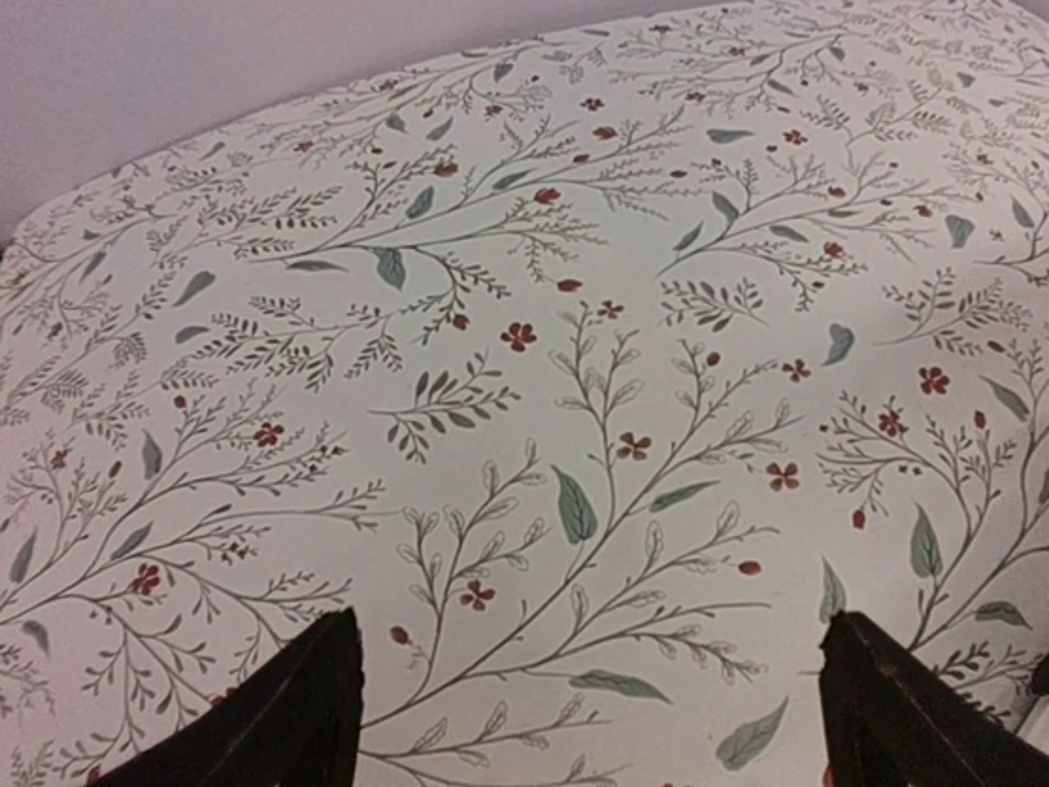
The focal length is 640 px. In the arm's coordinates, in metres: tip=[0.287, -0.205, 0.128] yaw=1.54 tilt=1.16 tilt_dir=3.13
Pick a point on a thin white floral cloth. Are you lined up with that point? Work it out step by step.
Thin white floral cloth: at (602, 353)
Where the gripper would land if lowered straight down: (604, 722)
Gap right in the picture ≈ 0.000 m
Gap up in the picture ≈ 0.159 m
Picture right, in the arm's axes = (cos(yaw), sin(yaw)) = (cos(1.54), sin(1.54)) = (0.031, 1.000)
Picture up, in the arm's axes = (-sin(yaw), cos(yaw)) = (-1.000, 0.031)
Move = gap right × picture right + gap up × picture up = 0.000 × (0.031, 1.000) + 0.159 × (-1.000, 0.031) = (-0.159, 0.005) m
New position = tip + move = (0.287, -0.205) + (-0.159, 0.005) = (0.128, -0.200) m
Distance to move = √((-0.159)² + 0.005²) = 0.159 m
Lined up (within 0.02 m)? 0.159 ≥ 0.02, so no
